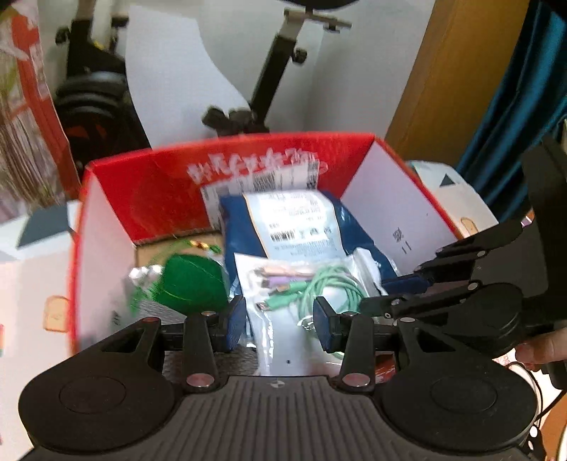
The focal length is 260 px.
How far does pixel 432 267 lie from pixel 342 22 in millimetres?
763

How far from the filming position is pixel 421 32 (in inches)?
16.39

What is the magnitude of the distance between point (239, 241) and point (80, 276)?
0.135 m

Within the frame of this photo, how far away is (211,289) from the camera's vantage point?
194mm

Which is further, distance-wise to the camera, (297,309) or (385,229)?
(385,229)

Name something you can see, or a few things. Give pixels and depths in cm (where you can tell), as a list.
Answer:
- exercise bike [269,85]: 70.0 cm
- cord [308,293]
- wooden door [461,71]: 43.7 cm

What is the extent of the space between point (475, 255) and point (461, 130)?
0.690 meters

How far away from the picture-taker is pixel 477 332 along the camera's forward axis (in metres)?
0.100

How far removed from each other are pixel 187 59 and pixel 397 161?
726 millimetres

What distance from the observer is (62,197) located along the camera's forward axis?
49.9 centimetres

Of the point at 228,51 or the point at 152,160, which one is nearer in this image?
the point at 152,160

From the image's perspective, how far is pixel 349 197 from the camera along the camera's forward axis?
1.083ft

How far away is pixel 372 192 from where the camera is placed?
0.968ft

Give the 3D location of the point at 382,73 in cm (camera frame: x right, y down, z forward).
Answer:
(28.9, -46.8, 59.9)

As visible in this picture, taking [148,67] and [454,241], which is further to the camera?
[148,67]

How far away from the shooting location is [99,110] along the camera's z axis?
557 mm

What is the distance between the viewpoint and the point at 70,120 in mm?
533

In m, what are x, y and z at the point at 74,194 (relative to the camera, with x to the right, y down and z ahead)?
(-0.581, -0.127, 0.579)
